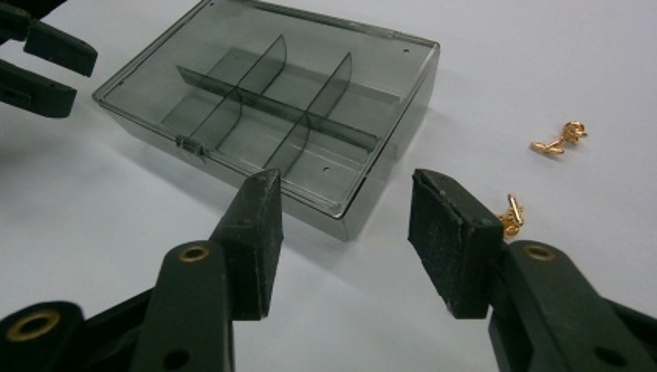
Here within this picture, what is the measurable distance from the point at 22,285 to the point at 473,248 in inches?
10.50

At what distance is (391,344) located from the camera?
163 mm

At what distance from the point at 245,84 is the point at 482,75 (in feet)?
0.56

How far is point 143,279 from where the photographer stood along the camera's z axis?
20.0 centimetres

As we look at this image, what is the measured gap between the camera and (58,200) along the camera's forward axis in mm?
239

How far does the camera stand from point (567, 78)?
9.06 inches

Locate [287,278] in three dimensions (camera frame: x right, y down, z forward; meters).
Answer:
(-0.022, 0.051, 0.187)

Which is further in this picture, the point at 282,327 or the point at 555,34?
the point at 555,34

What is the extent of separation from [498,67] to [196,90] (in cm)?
22.9

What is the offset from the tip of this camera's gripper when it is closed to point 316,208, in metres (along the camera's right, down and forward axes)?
(-0.014, 0.004, 0.042)

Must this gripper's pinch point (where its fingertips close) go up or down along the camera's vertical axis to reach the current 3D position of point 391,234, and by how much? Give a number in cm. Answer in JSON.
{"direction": "down", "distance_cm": 2.1}

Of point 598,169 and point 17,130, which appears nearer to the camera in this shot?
point 598,169

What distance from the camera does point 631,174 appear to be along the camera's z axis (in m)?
0.19

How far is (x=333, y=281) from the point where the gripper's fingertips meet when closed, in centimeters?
8.3

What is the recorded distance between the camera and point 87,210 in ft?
0.76

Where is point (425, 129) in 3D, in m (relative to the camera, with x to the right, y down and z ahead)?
(0.065, -0.038, 0.226)

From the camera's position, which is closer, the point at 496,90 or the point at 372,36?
the point at 372,36

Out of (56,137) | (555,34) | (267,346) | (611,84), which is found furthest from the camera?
(56,137)

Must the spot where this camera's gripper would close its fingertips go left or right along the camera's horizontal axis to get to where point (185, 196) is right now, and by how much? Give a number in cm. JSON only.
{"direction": "left", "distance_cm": 10.5}

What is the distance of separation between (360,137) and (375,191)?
0.113 feet

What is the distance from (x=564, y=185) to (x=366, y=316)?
13.6cm

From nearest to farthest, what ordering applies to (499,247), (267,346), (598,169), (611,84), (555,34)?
(499,247)
(267,346)
(598,169)
(611,84)
(555,34)

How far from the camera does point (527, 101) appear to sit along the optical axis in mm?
225

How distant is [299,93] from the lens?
10.05 inches

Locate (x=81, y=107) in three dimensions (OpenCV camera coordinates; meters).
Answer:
(-0.213, -0.067, 0.289)

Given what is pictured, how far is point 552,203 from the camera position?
7.38 inches

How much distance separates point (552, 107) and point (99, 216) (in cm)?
31.1
